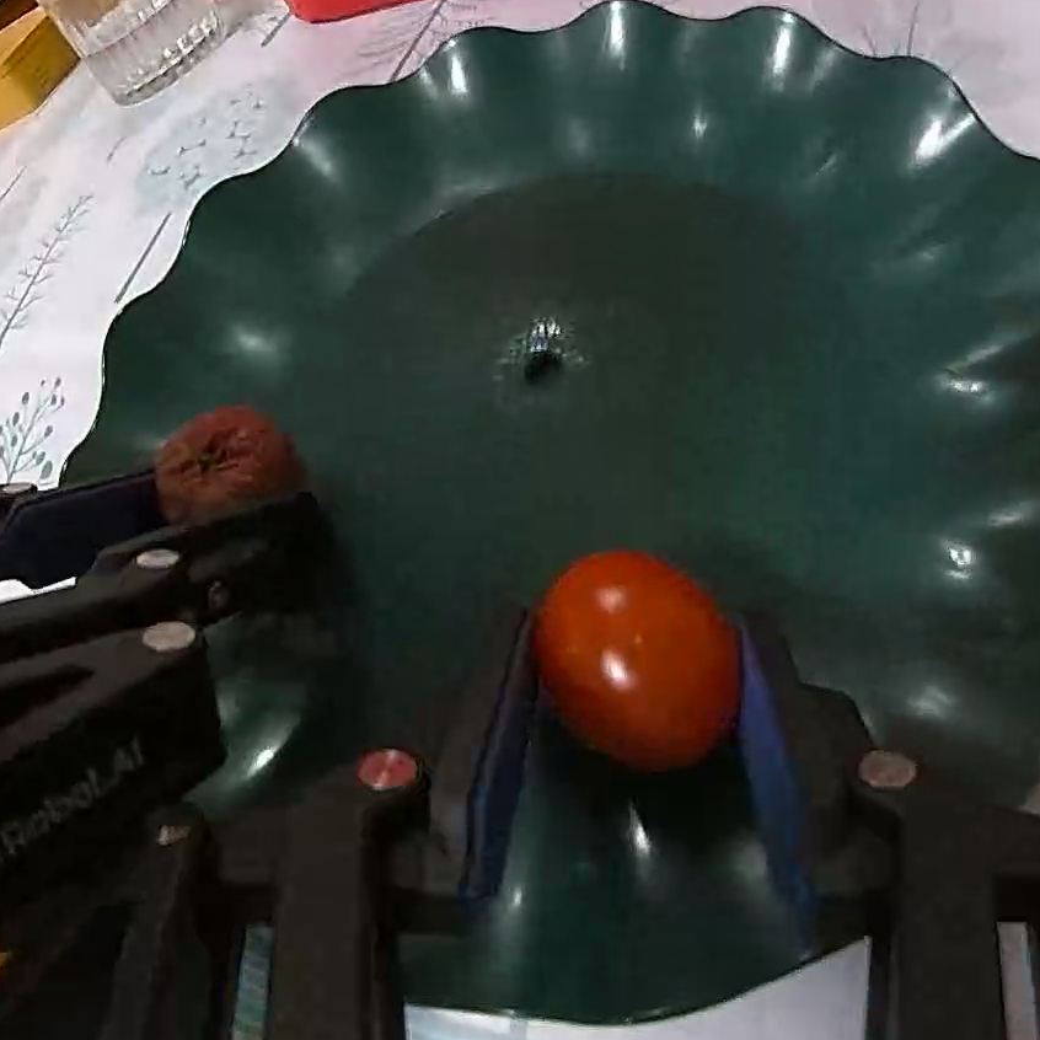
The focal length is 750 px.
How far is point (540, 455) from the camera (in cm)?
15.3
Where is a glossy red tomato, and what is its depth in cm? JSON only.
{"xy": [631, 648], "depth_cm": 10.7}
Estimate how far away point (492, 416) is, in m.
0.160
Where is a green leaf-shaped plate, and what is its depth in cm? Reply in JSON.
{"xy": [727, 299], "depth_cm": 16.3}
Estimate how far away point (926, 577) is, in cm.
12.2
